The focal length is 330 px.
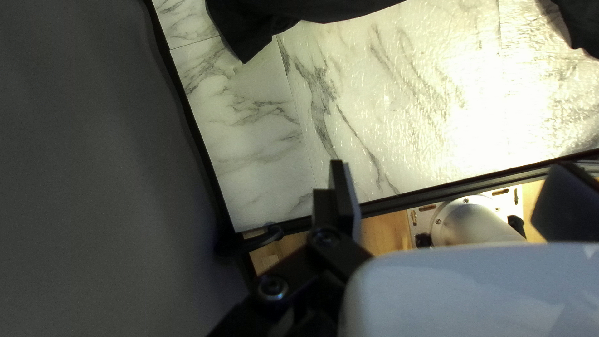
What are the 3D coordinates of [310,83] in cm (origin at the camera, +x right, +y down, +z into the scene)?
(1.3, -13.9, 50.8)

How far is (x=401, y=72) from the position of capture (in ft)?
1.642

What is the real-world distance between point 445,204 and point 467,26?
26.8 cm

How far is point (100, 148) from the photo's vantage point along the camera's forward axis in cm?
35.0

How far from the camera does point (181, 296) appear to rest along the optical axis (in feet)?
1.457

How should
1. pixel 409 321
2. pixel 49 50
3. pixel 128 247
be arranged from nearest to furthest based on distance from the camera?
pixel 409 321 → pixel 49 50 → pixel 128 247

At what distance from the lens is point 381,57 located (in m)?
0.494

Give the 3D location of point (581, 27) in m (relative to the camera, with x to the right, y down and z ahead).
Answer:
(0.371, -0.199, 0.453)

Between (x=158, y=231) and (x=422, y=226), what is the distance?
418 mm

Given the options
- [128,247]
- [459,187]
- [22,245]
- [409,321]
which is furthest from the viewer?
[459,187]

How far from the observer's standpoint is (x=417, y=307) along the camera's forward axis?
0.230 feet

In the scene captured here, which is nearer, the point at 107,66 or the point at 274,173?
the point at 107,66

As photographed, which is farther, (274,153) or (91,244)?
(274,153)

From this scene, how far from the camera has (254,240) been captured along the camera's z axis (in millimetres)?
560

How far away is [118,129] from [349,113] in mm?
313

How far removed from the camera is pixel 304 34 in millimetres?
486

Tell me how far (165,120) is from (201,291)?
24.9 centimetres

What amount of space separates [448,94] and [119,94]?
1.456 ft

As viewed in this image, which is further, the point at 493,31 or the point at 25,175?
the point at 493,31

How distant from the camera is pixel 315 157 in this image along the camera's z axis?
1.790 ft

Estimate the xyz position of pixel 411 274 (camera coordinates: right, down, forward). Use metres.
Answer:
(0.024, 0.021, 0.076)

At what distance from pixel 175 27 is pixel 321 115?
0.242 metres

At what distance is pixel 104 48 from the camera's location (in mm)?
386
